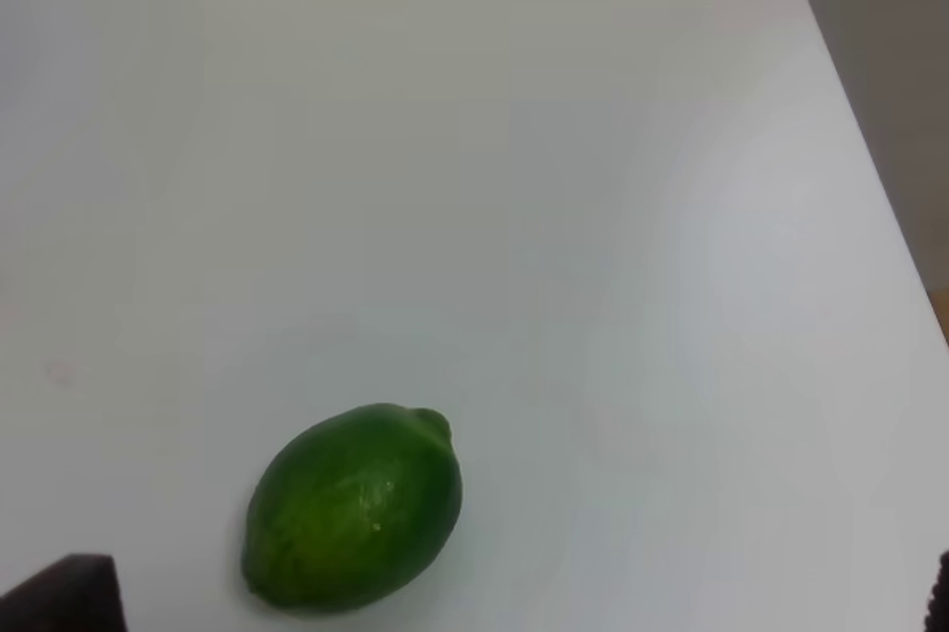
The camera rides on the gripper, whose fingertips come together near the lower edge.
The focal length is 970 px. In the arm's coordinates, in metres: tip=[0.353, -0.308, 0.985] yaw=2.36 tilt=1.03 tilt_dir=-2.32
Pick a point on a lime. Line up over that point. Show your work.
Lime: at (355, 507)
Going straight down, the gripper lands: below the image
Error right in the image ≈ -0.060 m
Error up in the image ≈ 0.118 m
Image right, in the arm's axes = (cos(yaw), sin(yaw)) = (cos(2.36), sin(2.36)) = (-0.710, 0.704)
Image up, in the arm's axes = (-sin(yaw), cos(yaw)) = (-0.704, -0.710)
Move = error right × image right + error up × image up = -0.060 × (-0.710, 0.704) + 0.118 × (-0.704, -0.710) = (-0.040, -0.126) m
New position = tip + move = (0.353, -0.308) + (-0.040, -0.126) = (0.313, -0.434) m
Length of the move = √((-0.040)² + (-0.126)²) = 0.132 m
Lined up already (within 0.02 m)? 0.132 ≥ 0.02, so no
